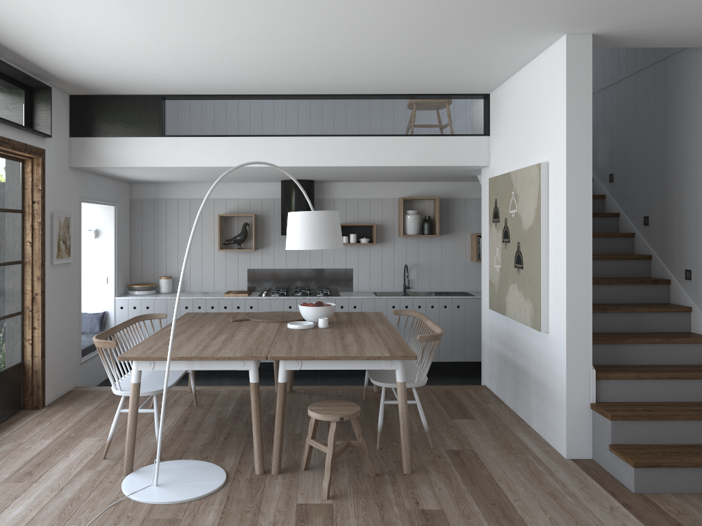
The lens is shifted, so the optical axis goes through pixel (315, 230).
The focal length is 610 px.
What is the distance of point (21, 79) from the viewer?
4.95 meters

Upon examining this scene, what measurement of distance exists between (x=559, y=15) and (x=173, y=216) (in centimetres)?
532

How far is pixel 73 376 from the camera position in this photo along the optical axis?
591 centimetres

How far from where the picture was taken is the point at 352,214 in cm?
772

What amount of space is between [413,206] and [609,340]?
3660 millimetres

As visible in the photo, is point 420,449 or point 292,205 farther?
point 292,205

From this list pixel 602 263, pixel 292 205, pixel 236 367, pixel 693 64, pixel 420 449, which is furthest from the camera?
pixel 292 205

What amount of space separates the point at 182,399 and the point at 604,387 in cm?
350

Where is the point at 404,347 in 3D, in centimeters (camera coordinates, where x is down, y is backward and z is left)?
(78, -404, -59)

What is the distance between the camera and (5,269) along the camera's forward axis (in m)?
4.91

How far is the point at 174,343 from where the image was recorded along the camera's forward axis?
166 inches

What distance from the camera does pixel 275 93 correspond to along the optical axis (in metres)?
5.79

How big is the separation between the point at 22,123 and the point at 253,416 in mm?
3249

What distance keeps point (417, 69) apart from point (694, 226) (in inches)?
96.2

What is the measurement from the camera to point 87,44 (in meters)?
4.24

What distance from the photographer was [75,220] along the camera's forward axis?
596cm

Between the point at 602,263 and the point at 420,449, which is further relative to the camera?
the point at 602,263

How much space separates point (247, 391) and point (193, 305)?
1714 mm

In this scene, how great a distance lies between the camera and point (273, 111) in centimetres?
589

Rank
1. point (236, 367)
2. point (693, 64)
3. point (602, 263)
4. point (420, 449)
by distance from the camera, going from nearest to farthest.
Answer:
point (236, 367)
point (420, 449)
point (693, 64)
point (602, 263)

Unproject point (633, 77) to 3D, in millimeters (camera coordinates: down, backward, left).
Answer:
(-1396, -5502, -2875)

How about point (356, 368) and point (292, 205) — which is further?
point (292, 205)

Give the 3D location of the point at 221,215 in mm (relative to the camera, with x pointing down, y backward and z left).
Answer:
(-186, -7424, 1156)
